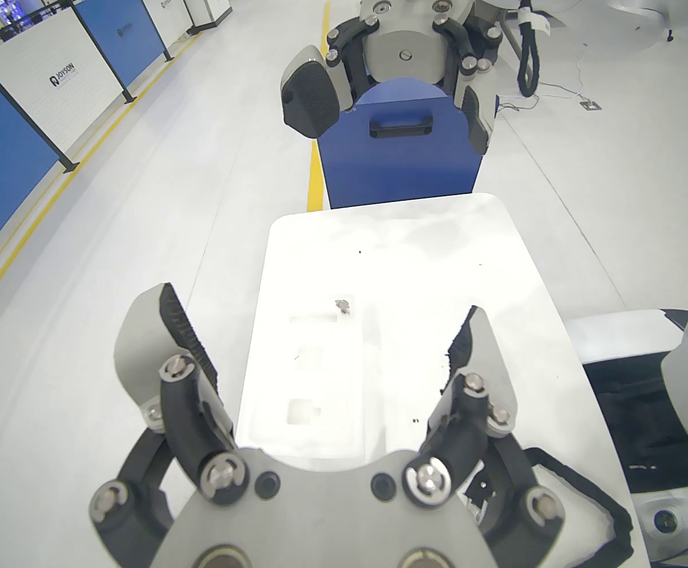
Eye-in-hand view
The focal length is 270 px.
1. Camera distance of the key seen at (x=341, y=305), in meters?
0.542 m
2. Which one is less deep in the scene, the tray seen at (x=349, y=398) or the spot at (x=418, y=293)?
The tray seen at (x=349, y=398)
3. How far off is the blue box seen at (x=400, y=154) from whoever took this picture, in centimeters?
69.5 cm
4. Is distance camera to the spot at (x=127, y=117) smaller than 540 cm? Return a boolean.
True
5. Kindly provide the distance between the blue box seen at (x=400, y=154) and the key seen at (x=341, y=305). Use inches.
16.6 in
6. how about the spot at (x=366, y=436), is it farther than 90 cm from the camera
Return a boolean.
False
